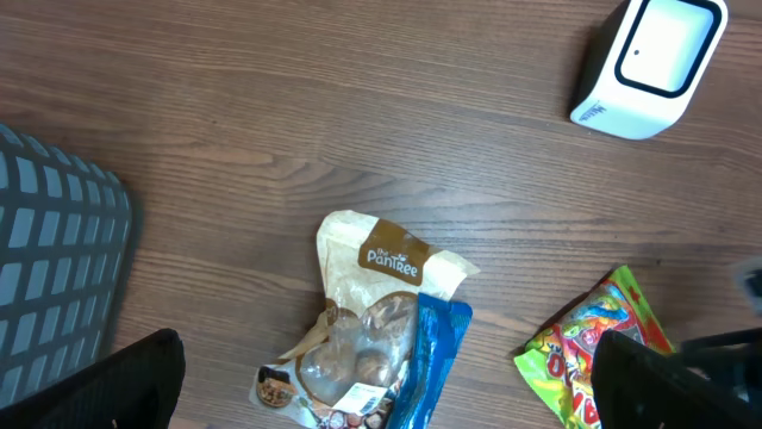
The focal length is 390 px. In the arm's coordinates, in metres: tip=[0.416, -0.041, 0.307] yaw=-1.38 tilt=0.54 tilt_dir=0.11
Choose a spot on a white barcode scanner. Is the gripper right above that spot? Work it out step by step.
White barcode scanner: at (655, 43)
Going straight down, the gripper lands at: (366, 276)
Error right in the picture ≈ 0.262 m
Error up in the picture ≈ 0.217 m
Picture right, in the arm's axes = (cos(yaw), sin(yaw)) = (cos(-1.38), sin(-1.38)) = (0.190, -0.982)
Picture up, in the arm's axes = (-sin(yaw), cos(yaw)) = (0.982, 0.190)
Move = error right * picture right + error up * picture up = 0.262 * (0.190, -0.982) + 0.217 * (0.982, 0.190) = (0.263, -0.216) m
New position = tip + move = (0.416, -0.041) + (0.263, -0.216) = (0.679, -0.257) m
Distance to move = sqrt(0.263^2 + (-0.216)^2) = 0.340 m
Lined up (within 0.02 m)? 0.340 >= 0.02, so no
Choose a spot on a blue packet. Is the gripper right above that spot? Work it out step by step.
Blue packet: at (443, 316)
Going straight down, the gripper lands at: (366, 276)
Error right in the picture ≈ 0.076 m
Error up in the picture ≈ -0.039 m
Picture right, in the arm's axes = (cos(yaw), sin(yaw)) = (cos(-1.38), sin(-1.38)) = (0.190, -0.982)
Picture up, in the arm's axes = (-sin(yaw), cos(yaw)) = (0.982, 0.190)
Move = error right * picture right + error up * picture up = 0.076 * (0.190, -0.982) + (-0.039) * (0.982, 0.190) = (-0.024, -0.082) m
New position = tip + move = (0.416, -0.041) + (-0.024, -0.082) = (0.392, -0.123) m
Distance to move = sqrt((-0.024)^2 + (-0.082)^2) = 0.085 m
Lined up (within 0.02 m)? 0.085 >= 0.02, so no
